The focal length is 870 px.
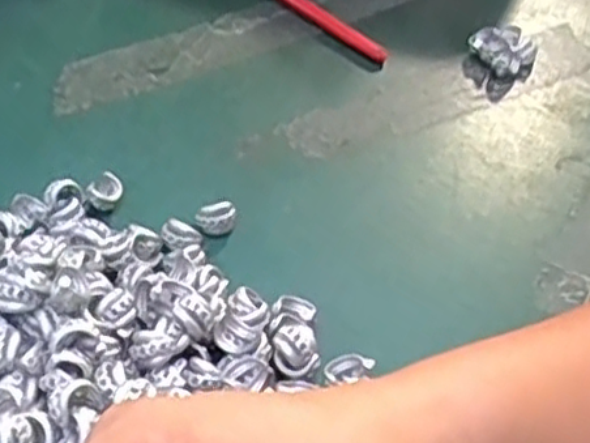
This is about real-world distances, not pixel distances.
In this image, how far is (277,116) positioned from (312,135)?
2.4 cm

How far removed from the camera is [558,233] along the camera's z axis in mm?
398

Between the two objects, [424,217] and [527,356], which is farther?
[424,217]

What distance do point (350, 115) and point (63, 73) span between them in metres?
0.154

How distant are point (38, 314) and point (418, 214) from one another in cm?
17.8

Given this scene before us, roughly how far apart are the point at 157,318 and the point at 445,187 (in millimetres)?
161

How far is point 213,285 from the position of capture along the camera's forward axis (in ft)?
1.135

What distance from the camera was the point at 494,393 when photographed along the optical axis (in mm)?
230

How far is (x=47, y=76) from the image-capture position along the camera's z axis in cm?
46.1

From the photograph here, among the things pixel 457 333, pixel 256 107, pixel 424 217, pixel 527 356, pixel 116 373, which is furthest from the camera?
pixel 256 107

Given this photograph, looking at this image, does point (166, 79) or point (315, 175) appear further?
point (166, 79)

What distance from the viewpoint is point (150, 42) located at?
48.4 cm

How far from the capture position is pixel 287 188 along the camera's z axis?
40.6cm

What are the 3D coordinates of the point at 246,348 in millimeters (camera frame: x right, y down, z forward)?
(-18, 47, 323)

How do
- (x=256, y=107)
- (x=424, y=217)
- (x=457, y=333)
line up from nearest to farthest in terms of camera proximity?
1. (x=457, y=333)
2. (x=424, y=217)
3. (x=256, y=107)

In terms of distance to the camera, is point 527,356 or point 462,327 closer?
point 527,356

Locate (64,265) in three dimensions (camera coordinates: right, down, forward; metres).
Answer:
(-0.086, 0.017, 0.323)

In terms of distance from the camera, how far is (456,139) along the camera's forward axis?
43.7 cm

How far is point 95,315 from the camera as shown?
12.40 inches

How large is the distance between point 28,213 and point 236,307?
106 mm

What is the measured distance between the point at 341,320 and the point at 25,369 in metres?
0.128

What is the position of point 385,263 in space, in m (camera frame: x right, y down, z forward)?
(0.040, 0.018, 0.380)

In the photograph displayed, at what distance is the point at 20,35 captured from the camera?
0.491m
